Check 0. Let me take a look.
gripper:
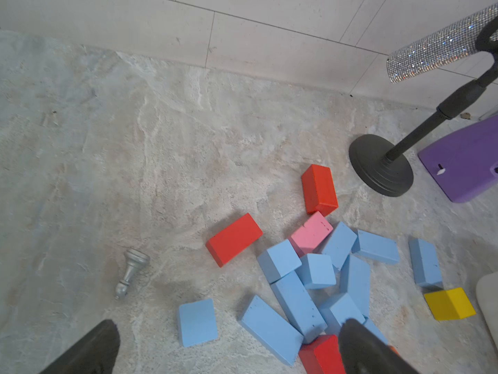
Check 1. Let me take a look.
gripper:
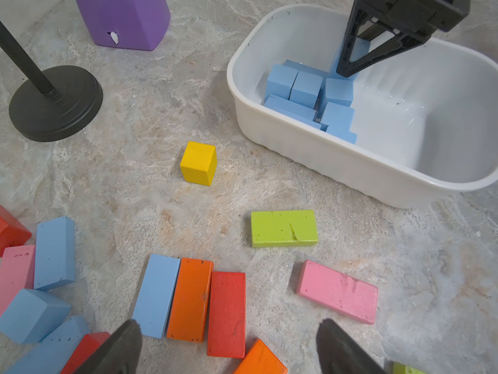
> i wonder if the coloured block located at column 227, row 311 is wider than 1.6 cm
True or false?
True.
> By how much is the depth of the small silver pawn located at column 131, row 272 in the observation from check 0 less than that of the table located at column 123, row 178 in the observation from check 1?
4.8 cm.
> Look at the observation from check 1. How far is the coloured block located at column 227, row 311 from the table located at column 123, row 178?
Approximately 17.1 cm.
